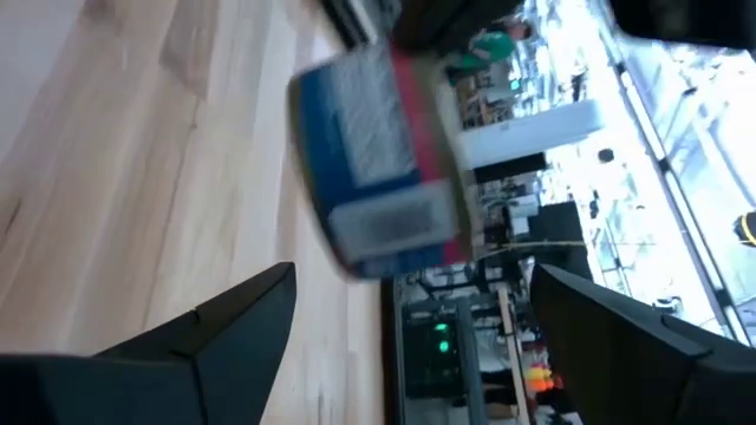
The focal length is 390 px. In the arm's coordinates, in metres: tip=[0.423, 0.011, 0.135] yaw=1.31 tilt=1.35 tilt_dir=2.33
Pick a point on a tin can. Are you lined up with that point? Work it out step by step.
Tin can: pixel (386, 182)
Where the gripper would land if it went straight down: (65, 341)
Error right in the picture ≈ -0.021 m (measured in the arm's xy plane; from this camera angle, the point appears right of the landing spot)
Error up in the picture ≈ 0.020 m
Picture right, in the arm's axes = (cos(yaw), sin(yaw)) = (cos(1.31), sin(1.31)) = (0.258, 0.966)
Picture up, in the arm's axes = (-sin(yaw), cos(yaw)) = (-0.966, 0.258)
Move = error right · picture right + error up · picture up = -0.021 · (0.258, 0.966) + 0.020 · (-0.966, 0.258) = (-0.025, -0.015) m
Target = tip + move = (0.423, 0.011) + (-0.025, -0.015) = (0.398, -0.004) m
Length of the move = √((-0.025)² + (-0.015)²) = 0.029 m
Lined up (within 0.02 m)? 0.029 ≥ 0.02, so no
